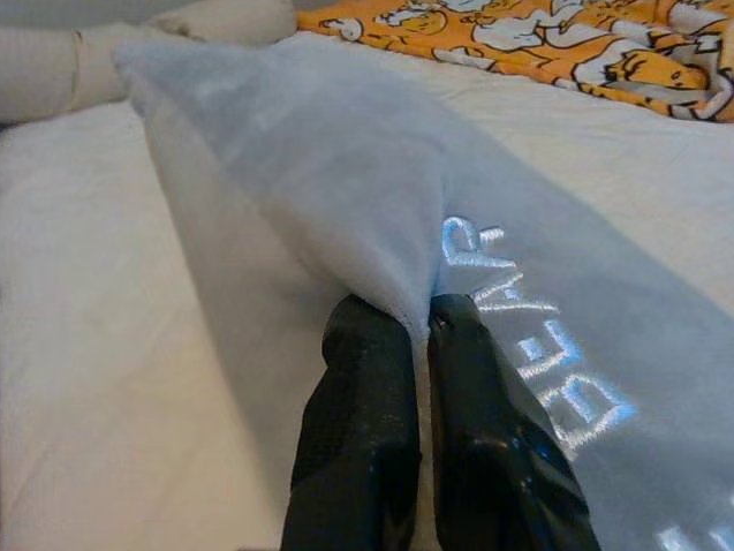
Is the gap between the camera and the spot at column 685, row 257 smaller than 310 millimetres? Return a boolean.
False
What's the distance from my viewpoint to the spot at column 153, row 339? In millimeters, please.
412 millimetres
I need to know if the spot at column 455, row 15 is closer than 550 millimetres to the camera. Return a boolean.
False
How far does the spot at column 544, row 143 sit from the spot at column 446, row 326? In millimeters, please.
561 millimetres
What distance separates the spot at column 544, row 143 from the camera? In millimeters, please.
573 millimetres
